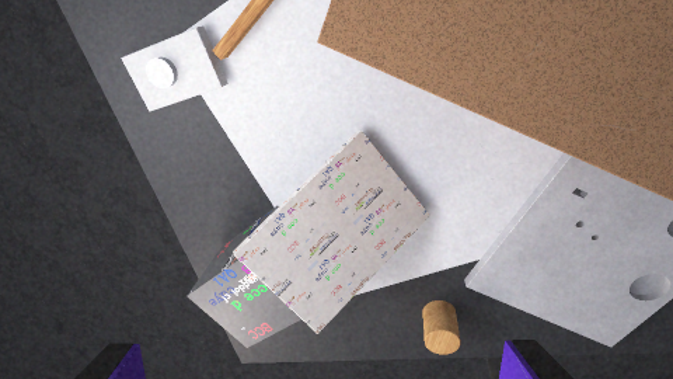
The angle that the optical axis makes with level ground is 62°.
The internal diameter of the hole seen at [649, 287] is 34 mm.
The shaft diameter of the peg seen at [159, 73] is 26 mm.
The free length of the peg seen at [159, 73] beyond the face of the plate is 8 mm.
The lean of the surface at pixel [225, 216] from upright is 90°.
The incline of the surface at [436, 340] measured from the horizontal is 1°.
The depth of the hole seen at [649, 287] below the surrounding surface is 8 mm.
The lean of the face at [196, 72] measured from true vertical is 90°.
